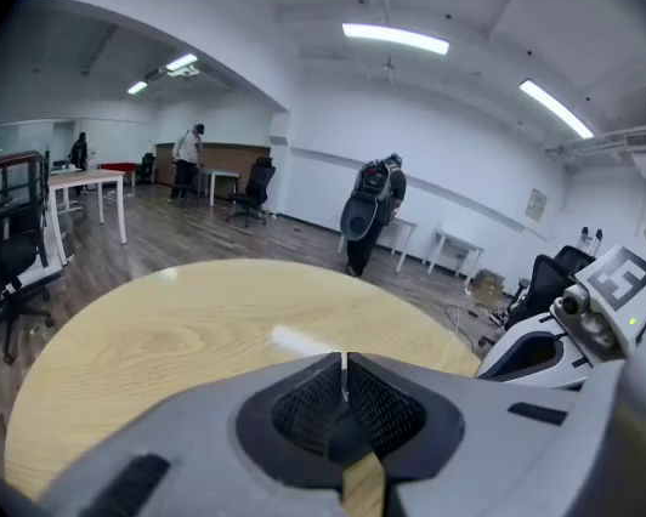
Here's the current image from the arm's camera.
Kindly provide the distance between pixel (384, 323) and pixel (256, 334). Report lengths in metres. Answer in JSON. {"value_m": 0.20}
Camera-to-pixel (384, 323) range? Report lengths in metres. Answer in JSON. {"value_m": 0.28}
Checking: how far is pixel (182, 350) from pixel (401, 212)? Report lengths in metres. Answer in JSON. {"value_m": 3.61}
